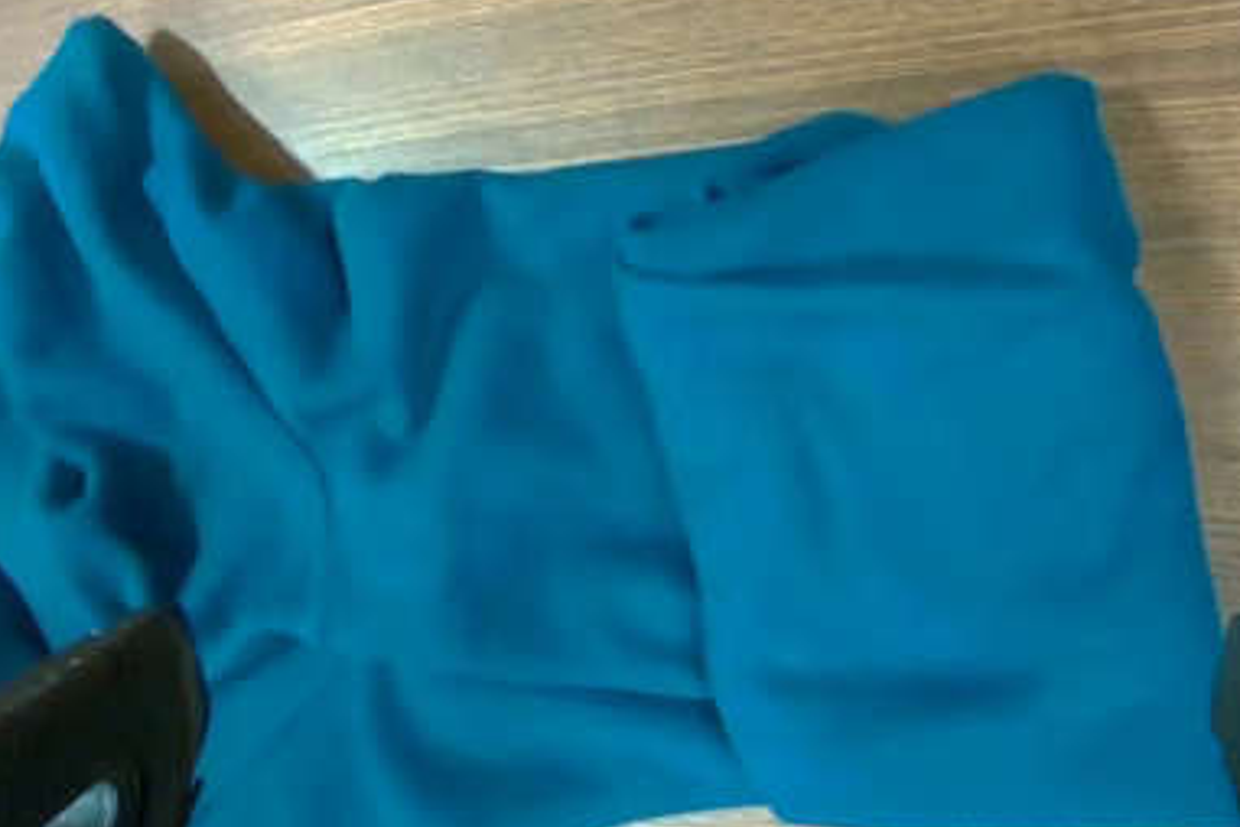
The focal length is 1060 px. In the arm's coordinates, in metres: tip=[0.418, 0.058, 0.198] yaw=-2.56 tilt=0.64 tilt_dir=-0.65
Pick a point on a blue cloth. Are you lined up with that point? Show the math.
Blue cloth: at (636, 473)
Spot straight below the gripper: (909, 531)
Offset right in the picture ≈ -0.081 m
Offset up in the picture ≈ 0.014 m
Picture right, in the arm's axes = (cos(yaw), sin(yaw)) = (cos(-2.56), sin(-2.56)) = (-0.836, -0.549)
Picture up, in the arm's axes = (-sin(yaw), cos(yaw)) = (0.549, -0.836)
Move = offset right × picture right + offset up × picture up = -0.081 × (-0.836, -0.549) + 0.014 × (0.549, -0.836) = (0.075, 0.033) m
Target = tip + move = (0.418, 0.058) + (0.075, 0.033) = (0.493, 0.091) m
Distance to move = √(0.075² + 0.033²) = 0.082 m
Lined up (within 0.02 m)? 0.082 ≥ 0.02, so no
